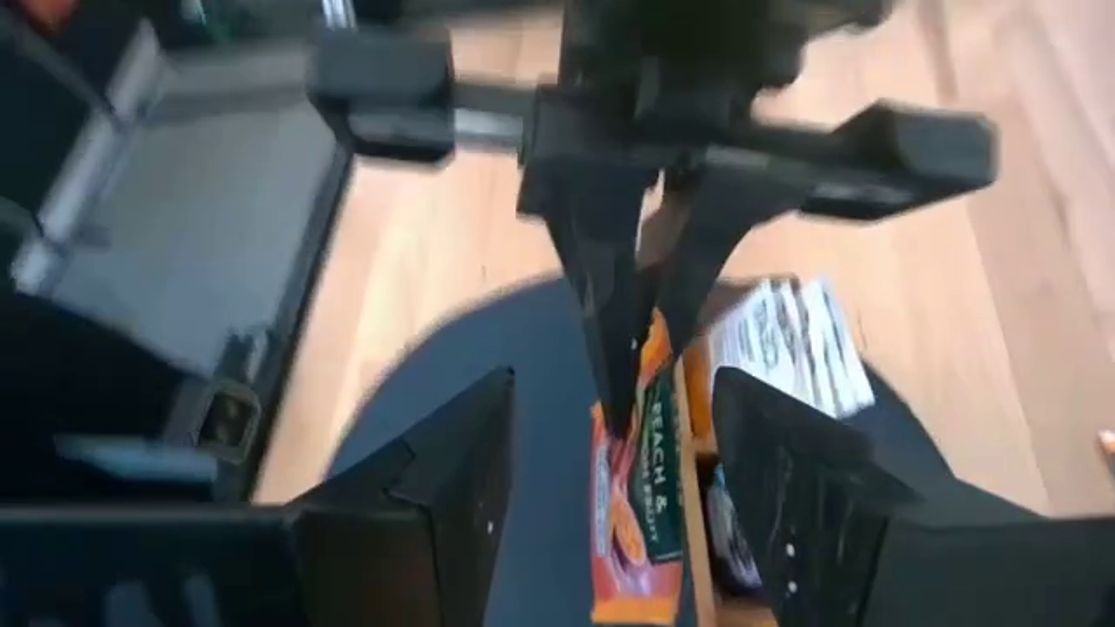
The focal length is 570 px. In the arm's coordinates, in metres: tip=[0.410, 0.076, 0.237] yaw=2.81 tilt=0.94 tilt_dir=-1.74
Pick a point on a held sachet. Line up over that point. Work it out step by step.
Held sachet: pixel (643, 460)
Spot straight below the gripper: (638, 484)
Gap right in the picture ≈ 0.002 m
Gap up in the picture ≈ 0.006 m
Picture right, in the arm's axes = (cos(yaw), sin(yaw)) = (cos(2.81), sin(2.81)) = (-0.946, 0.326)
Picture up, in the arm's axes = (-sin(yaw), cos(yaw)) = (-0.326, -0.946)
Move = gap right × picture right + gap up × picture up = 0.002 × (-0.946, 0.326) + 0.006 × (-0.326, -0.946) = (-0.004, -0.005) m
Goal = tip + move = (0.410, 0.076) + (-0.004, -0.005) = (0.406, 0.071) m
Distance to move = √((-0.004)² + (-0.005)²) = 0.006 m
Lined up before moving (within 0.02 m)? 0.006 < 0.02, so yes
